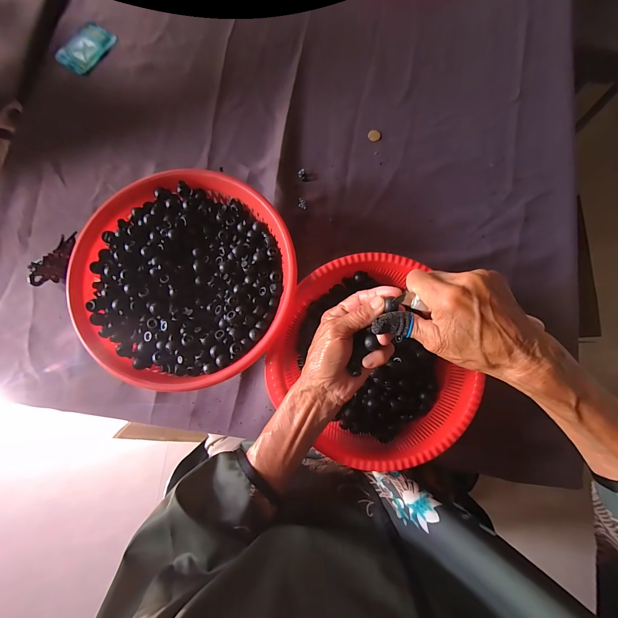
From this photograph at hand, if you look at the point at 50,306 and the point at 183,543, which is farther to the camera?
the point at 50,306

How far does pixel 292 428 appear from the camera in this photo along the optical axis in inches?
10.73

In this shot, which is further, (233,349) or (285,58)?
(285,58)

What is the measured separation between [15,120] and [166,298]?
0.464 meters

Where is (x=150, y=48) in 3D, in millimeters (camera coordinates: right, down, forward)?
(-276, -452, 489)

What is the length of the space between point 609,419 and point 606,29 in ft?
4.001

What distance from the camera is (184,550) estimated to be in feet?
0.828

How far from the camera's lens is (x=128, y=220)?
358mm

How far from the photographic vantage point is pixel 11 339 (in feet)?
1.343

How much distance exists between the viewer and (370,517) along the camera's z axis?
0.979ft

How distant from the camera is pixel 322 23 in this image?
49.5 cm

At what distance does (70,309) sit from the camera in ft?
1.046

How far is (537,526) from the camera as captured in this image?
2.211 ft

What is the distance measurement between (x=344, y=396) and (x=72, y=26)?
75.9 cm

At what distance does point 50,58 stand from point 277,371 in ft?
2.143

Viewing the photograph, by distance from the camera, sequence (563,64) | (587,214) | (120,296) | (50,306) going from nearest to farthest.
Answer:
(120,296) → (50,306) → (563,64) → (587,214)

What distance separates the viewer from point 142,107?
471 mm

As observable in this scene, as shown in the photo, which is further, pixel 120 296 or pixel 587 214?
pixel 587 214

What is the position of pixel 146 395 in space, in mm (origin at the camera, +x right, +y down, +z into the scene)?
(-226, 121, 392)

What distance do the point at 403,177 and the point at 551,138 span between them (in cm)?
24.6

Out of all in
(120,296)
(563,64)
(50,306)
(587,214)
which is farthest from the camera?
(587,214)

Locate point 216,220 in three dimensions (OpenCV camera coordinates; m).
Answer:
(-0.120, -0.115, 0.365)

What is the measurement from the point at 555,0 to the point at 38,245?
0.969m
